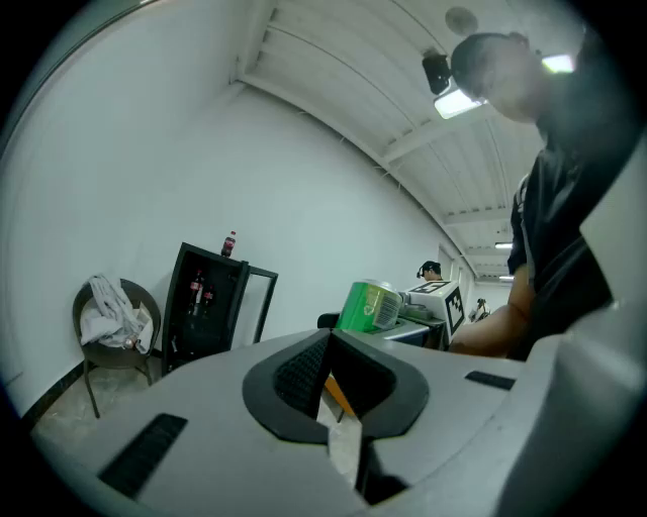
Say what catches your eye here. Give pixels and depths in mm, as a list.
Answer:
- can [369,305]: 139 mm

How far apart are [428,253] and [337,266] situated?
1.981 m

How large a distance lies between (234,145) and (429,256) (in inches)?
125.07

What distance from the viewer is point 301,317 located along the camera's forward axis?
4.248 feet

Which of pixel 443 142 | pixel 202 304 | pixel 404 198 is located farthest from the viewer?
pixel 404 198

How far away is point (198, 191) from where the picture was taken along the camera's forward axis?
910mm

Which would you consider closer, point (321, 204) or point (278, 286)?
point (278, 286)

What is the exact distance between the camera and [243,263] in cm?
74.1

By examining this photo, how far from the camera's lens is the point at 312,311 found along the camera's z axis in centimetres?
135.1

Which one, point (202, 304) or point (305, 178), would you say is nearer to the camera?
point (202, 304)

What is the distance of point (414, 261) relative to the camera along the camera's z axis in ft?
7.233

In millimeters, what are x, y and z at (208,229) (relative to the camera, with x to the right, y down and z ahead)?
(-868, -208, 961)

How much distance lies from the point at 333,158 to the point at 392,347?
1842mm

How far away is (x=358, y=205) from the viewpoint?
5.407ft

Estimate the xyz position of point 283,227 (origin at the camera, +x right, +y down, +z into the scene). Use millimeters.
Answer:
(-356, -253, 1244)

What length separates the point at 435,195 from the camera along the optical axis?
2132 millimetres

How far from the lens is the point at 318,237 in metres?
1.403

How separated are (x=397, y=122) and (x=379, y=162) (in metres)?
0.526
